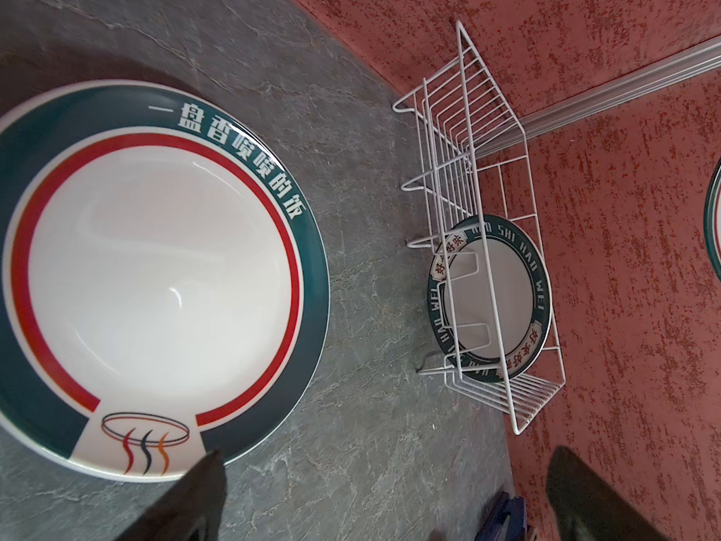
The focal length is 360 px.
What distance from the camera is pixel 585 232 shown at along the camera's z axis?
0.65m

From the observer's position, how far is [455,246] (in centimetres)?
45.2

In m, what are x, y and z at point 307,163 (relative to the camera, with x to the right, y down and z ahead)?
(-0.049, -0.095, 0.345)

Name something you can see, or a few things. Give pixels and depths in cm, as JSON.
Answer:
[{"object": "teal-rimmed plate", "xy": [169, 297], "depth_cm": 22.0}]

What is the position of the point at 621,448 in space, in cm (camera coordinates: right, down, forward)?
(45.9, 29.3, 59.8)

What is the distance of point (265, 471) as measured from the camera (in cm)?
25.8

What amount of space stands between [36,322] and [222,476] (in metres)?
0.13

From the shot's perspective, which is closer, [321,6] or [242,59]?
[242,59]

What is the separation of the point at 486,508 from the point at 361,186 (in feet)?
1.57

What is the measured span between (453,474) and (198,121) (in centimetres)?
46.8

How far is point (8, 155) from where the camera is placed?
0.526 feet

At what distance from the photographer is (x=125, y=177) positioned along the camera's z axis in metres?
0.21

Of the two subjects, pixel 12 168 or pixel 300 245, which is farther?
pixel 300 245

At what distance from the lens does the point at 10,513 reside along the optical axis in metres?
0.16

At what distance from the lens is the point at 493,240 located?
401 millimetres

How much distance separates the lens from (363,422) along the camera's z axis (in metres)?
0.34

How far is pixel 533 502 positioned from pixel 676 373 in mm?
347

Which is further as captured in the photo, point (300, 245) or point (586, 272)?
point (586, 272)
